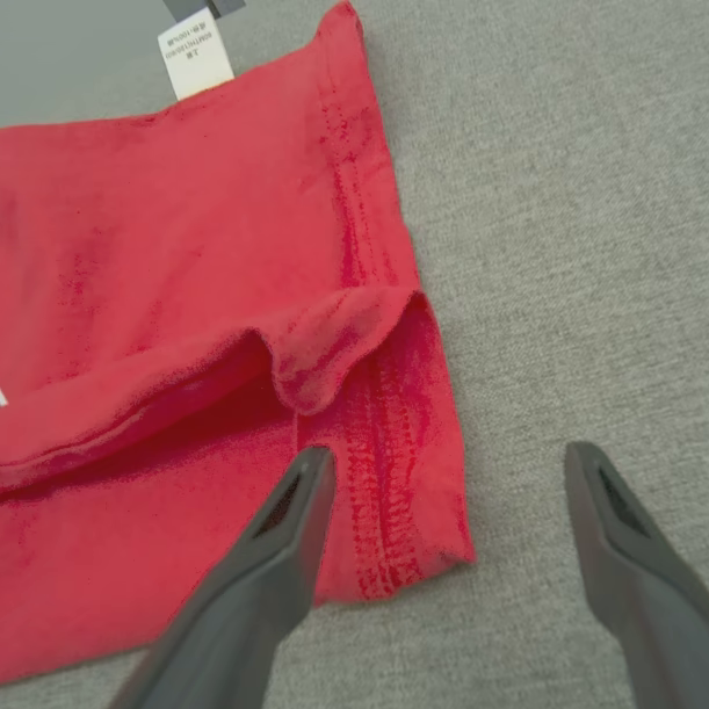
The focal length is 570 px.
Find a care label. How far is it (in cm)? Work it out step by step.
Location: (192, 48)
Edges: (165, 63), (222, 43)
Size in pixels = sqrt((222 - 165)^2 + (63 - 43)^2) = 60 px
Physical size: about 2.6 cm
Distance = focal length * physical size / size in pixels = 570 * 2.6 / 60 = 24.7 cm
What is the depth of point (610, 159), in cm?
16.1
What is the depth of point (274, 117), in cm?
20.6
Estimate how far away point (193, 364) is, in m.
0.13
